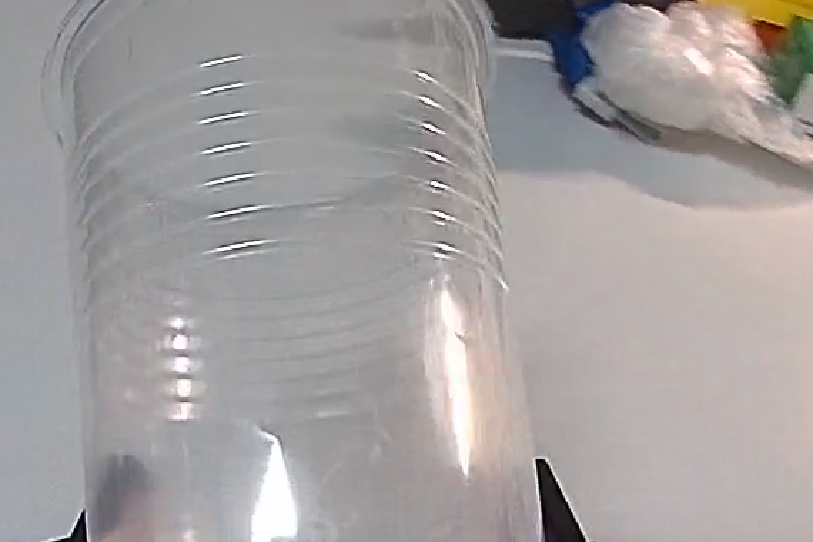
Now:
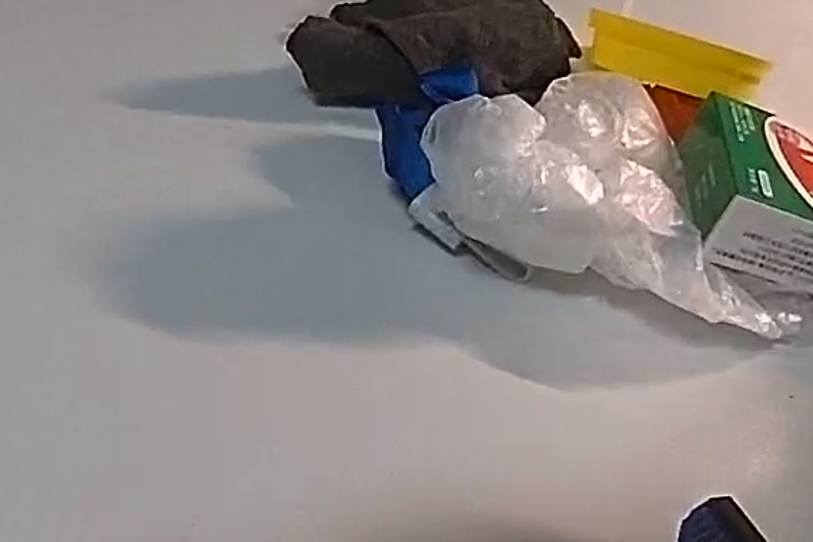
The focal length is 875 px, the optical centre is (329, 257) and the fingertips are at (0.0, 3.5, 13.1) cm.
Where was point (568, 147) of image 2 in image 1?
[687, 38]
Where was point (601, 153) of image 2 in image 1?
[710, 45]
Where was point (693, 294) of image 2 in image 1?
[783, 142]
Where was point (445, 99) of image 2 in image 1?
[597, 13]
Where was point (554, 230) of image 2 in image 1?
[679, 93]
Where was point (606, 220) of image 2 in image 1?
[716, 86]
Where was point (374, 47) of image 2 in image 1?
out of view
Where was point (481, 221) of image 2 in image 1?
[627, 88]
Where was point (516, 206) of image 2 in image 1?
[651, 75]
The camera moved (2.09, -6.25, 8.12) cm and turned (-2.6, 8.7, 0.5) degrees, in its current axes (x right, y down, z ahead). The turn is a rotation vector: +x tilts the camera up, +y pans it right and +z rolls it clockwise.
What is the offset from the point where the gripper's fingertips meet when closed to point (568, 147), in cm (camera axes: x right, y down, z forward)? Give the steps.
Same point in image 1: (687, 38)
Lens distortion: too large to triangulate
Depth ~ 21.1 cm
Right of the camera ~ 6.0 cm
Down from the camera ~ -2.7 cm
Offset = (right, down, depth) - fingertips = (6.0, -2.7, 21.1) - (0.0, 3.5, 13.1) = (6.0, -6.2, 8.0) cm
If I closed now, would that point be between the fingertips? no
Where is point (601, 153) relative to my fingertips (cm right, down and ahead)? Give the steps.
Same point in image 1: (710, 45)
Lens distortion: too large to triangulate
Depth ~ 21.3 cm
Right of the camera ~ 6.9 cm
Down from the camera ~ -2.6 cm
Offset = (right, down, depth) - fingertips = (6.9, -2.6, 21.3) - (0.0, 3.5, 13.1) = (6.9, -6.1, 8.2) cm
If I closed now, would that point be between the fingertips? no
